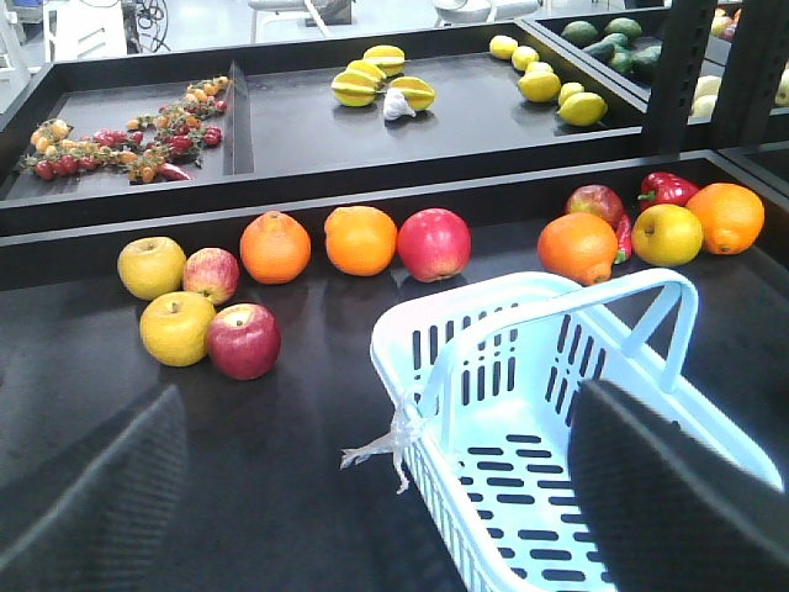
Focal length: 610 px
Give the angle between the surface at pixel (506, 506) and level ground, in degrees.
3
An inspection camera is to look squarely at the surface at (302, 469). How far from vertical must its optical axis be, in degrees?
0
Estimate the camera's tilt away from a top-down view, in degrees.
52
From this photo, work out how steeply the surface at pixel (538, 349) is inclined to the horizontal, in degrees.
82
